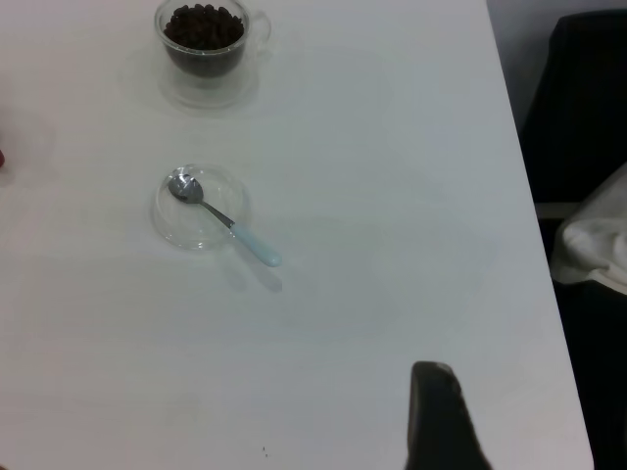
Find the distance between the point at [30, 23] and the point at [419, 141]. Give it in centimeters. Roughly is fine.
42 cm
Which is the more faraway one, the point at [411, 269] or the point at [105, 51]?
The point at [105, 51]
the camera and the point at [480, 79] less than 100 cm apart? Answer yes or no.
Yes
